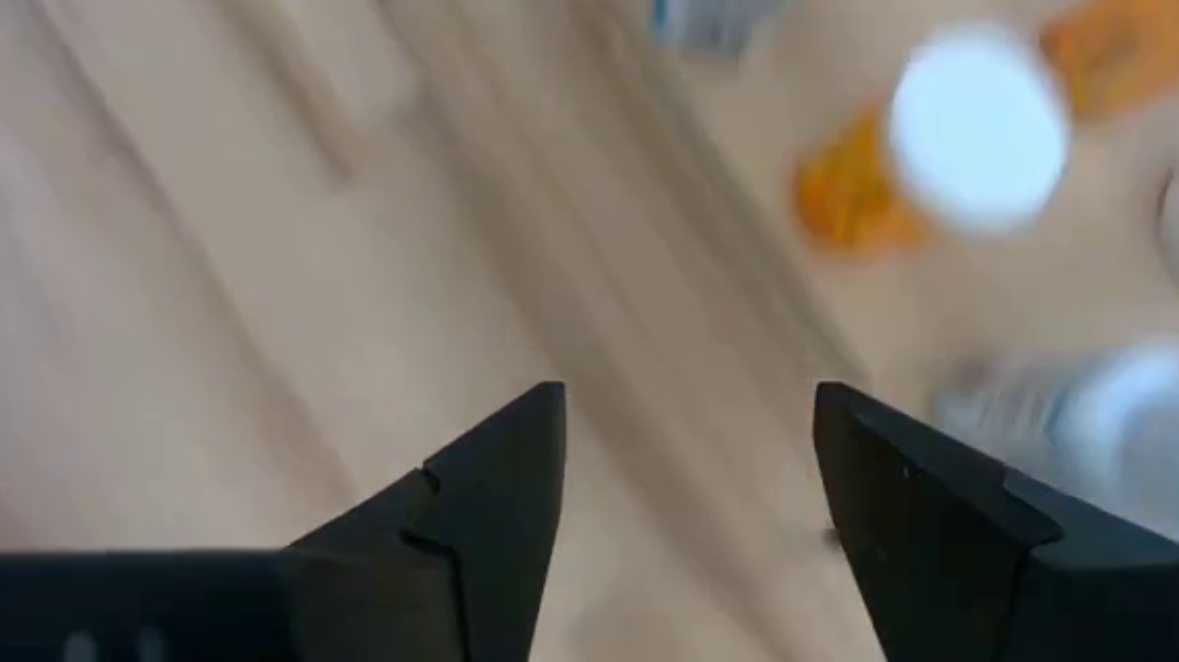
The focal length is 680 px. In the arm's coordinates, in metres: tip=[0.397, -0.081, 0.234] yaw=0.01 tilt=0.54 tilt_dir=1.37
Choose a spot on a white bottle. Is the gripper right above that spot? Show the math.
White bottle: pixel (1165, 440)
Going straight down, the gripper lands at: (597, 405)
Offset right in the picture ≈ 0.107 m
Offset up in the picture ≈ -0.008 m
Picture right, in the arm's axes = (cos(yaw), sin(yaw)) = (cos(0.01), sin(0.01)) = (1.000, 0.010)
Picture up, in the arm's axes = (-sin(yaw), cos(yaw)) = (-0.010, 1.000)
Move = offset right × picture right + offset up × picture up = 0.107 × (1.000, 0.010) + (-0.008) × (-0.010, 1.000) = (0.107, -0.007) m
Target = tip + move = (0.397, -0.081) + (0.107, -0.007) = (0.504, -0.088) m
Distance to move = √(0.107² + (-0.007)²) = 0.107 m
Lined up (within 0.02 m)? 0.107 ≥ 0.02, so no
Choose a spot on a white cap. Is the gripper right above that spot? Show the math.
White cap: pixel (980, 121)
Going straight down, the gripper lands at: (597, 405)
Offset right in the picture ≈ 0.074 m
Offset up in the picture ≈ 0.064 m
Picture right, in the arm's axes = (cos(yaw), sin(yaw)) = (cos(0.01), sin(0.01)) = (1.000, 0.010)
Picture up, in the arm's axes = (-sin(yaw), cos(yaw)) = (-0.010, 1.000)
Move = offset right × picture right + offset up × picture up = 0.074 × (1.000, 0.010) + 0.064 × (-0.010, 1.000) = (0.073, 0.065) m
Target = tip + move = (0.397, -0.081) + (0.073, 0.065) = (0.470, -0.016) m
Distance to move = √(0.073² + 0.065²) = 0.098 m
Lined up (within 0.02 m)? 0.098 ≥ 0.02, so no
